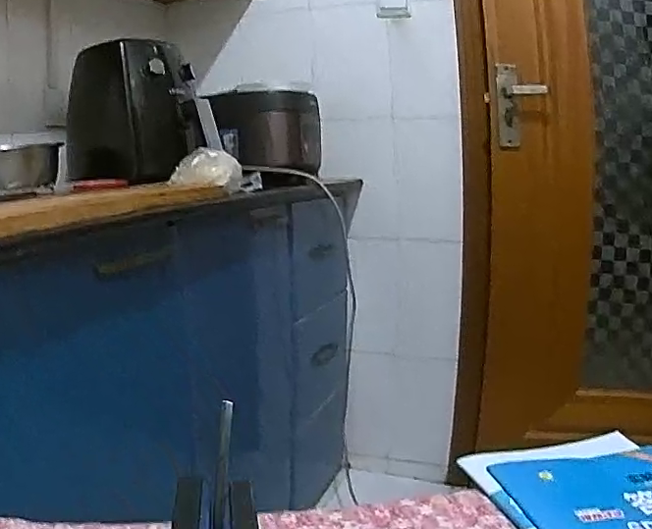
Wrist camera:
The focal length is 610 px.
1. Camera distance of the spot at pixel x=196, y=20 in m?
1.56
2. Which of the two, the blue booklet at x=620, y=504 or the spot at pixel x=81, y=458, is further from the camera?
spot at pixel x=81, y=458
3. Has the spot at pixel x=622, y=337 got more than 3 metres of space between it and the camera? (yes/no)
no
